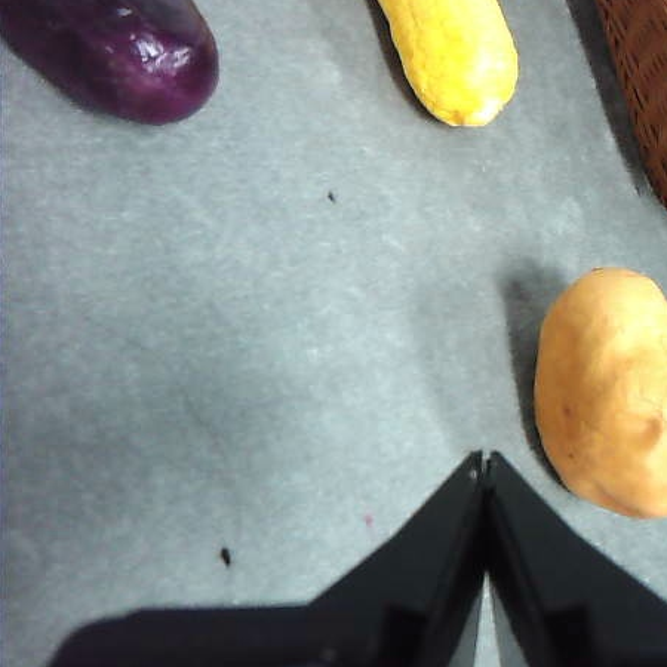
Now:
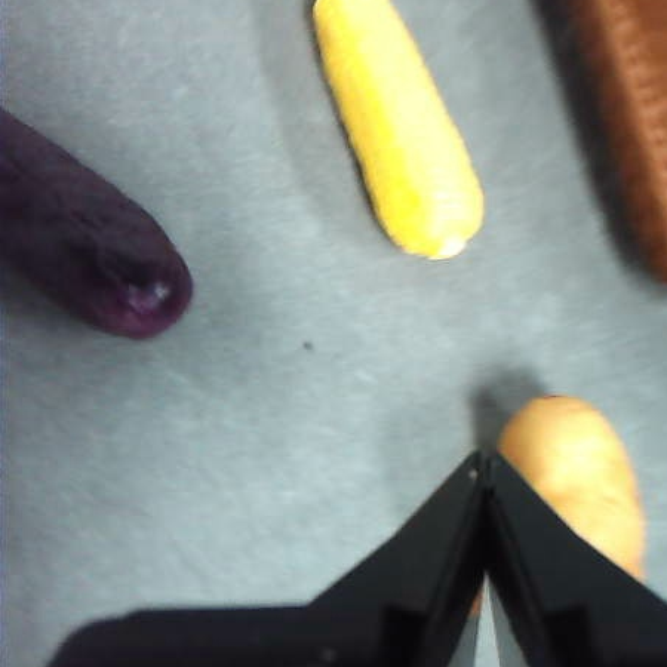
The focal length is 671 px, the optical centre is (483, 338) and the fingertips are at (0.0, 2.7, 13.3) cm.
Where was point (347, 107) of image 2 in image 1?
out of view
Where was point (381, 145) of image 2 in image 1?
out of view
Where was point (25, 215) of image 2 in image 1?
out of view
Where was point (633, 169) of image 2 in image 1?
[657, 71]
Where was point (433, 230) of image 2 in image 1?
[474, 79]
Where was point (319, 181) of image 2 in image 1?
[340, 30]
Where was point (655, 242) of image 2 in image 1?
out of view
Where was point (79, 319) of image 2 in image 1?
[77, 97]
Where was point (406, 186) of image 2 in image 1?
[446, 24]
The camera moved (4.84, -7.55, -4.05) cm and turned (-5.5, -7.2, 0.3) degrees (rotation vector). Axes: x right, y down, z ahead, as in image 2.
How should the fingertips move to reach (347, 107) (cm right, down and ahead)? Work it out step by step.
In image 1: out of view, so can't triangulate
Depth: about 29.7 cm
Right of the camera = (x - centre x) * depth / focal length = (347 - 483) * 29.7 / 671 = -6.0 cm
Down from the camera = (y - centre y) * depth / focal length = (107 - 338) * 29.7 / 671 = -10.2 cm
From the fingertips = (right, down, depth) - fingertips = (-6.0, -10.2, 29.7) - (0.0, 2.7, 13.3) = (-6.0, -12.9, 16.4) cm
Between the fingers? no
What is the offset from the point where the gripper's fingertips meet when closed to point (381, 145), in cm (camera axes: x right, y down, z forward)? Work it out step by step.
In image 1: out of view, so can't triangulate
Depth: about 28.8 cm
Right of the camera = (x - centre x) * depth / focal length = (381 - 483) * 28.8 / 671 = -4.4 cm
Down from the camera = (y - centre y) * depth / focal length = (145 - 338) * 28.8 / 671 = -8.3 cm
From the fingertips = (right, down, depth) - fingertips = (-4.4, -8.3, 28.8) - (0.0, 2.7, 13.3) = (-4.4, -11.0, 15.5) cm
Between the fingers? no
